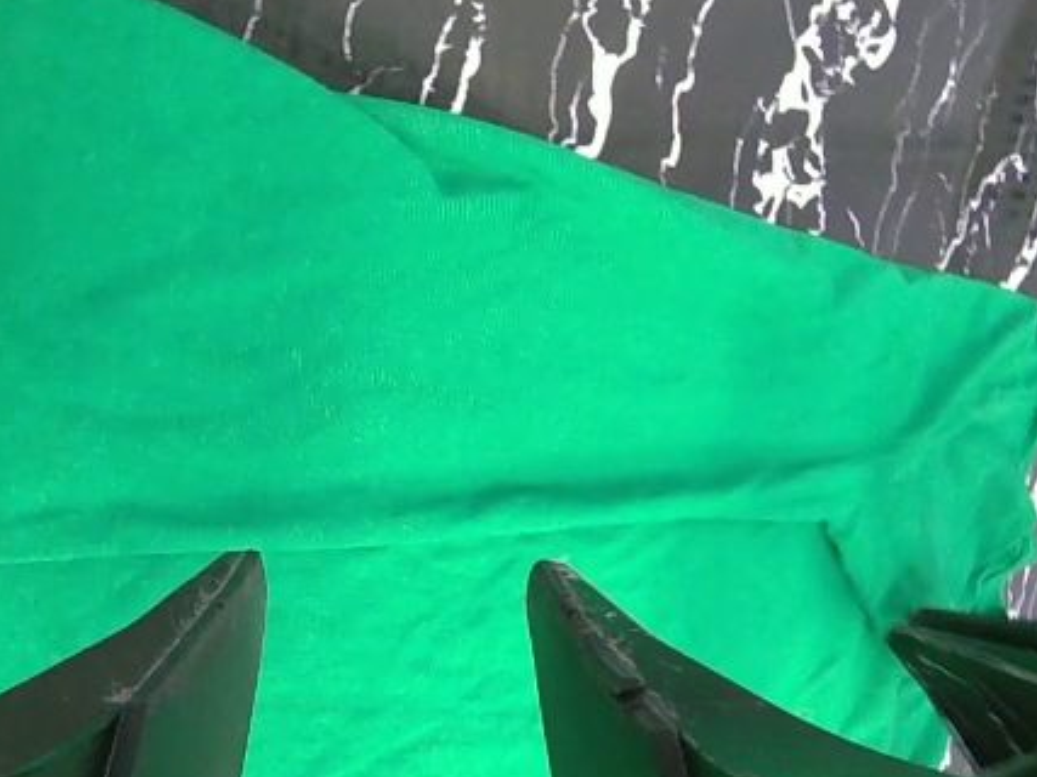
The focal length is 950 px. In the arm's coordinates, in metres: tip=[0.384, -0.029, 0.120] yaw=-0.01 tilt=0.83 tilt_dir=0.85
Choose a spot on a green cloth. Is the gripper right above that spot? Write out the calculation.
Green cloth: at (173, 304)
Going straight down, the gripper lands at: (148, 432)
Gap right in the picture ≈ 0.008 m
Gap up in the picture ≈ 0.030 m
Picture right, in the arm's axes = (cos(yaw), sin(yaw)) = (cos(-0.01), sin(-0.01)) = (1.000, -0.010)
Picture up, in the arm's axes = (-sin(yaw), cos(yaw)) = (0.010, 1.000)
Move = gap right · picture right + gap up · picture up = 0.008 · (1.000, -0.010) + 0.030 · (0.010, 1.000) = (0.008, 0.030) m
Goal = tip + move = (0.384, -0.029) + (0.008, 0.030) = (0.392, 0.001) m
Length of the move = √(0.008² + 0.030²) = 0.031 m
Lined up (within 0.02 m)? 0.031 ≥ 0.02, so no
